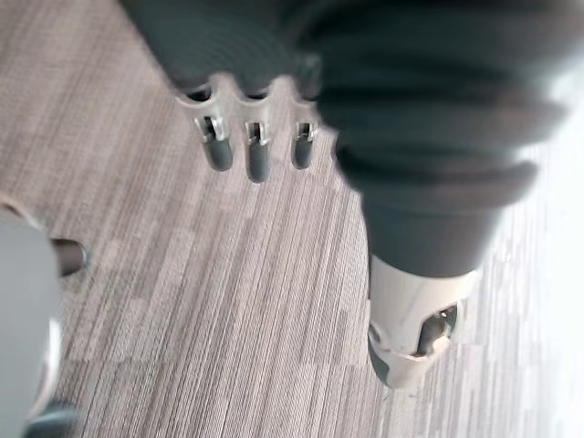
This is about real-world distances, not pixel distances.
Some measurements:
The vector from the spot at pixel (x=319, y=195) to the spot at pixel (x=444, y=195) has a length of 663 mm.
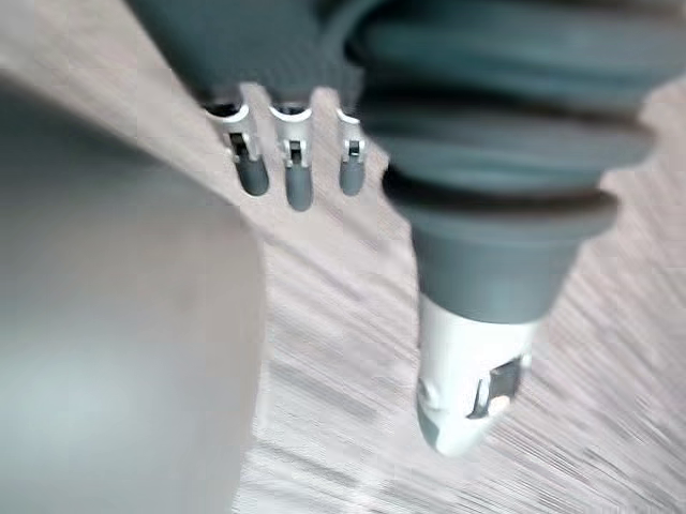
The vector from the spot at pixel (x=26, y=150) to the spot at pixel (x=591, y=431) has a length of 1352 mm.
